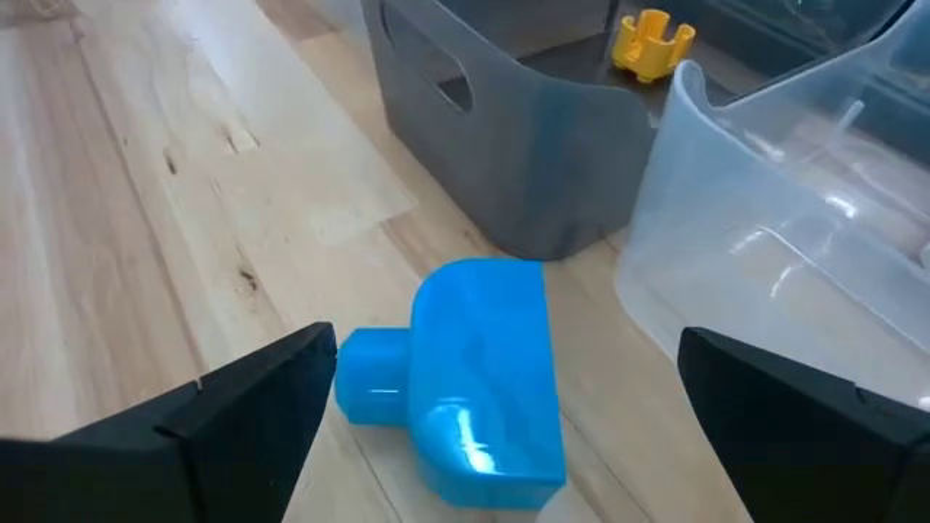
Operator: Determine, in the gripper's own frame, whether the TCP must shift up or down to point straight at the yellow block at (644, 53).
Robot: Up
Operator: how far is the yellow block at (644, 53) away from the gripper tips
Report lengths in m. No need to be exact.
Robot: 0.21 m
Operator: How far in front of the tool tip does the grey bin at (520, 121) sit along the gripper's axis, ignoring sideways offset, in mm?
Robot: 41 mm
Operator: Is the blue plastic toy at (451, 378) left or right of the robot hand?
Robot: Left
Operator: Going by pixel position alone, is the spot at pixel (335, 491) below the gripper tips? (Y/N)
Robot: Y
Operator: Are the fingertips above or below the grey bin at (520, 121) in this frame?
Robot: Below
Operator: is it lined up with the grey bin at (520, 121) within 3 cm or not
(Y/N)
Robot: N
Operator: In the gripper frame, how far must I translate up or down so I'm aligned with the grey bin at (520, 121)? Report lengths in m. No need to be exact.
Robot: 0.05 m up
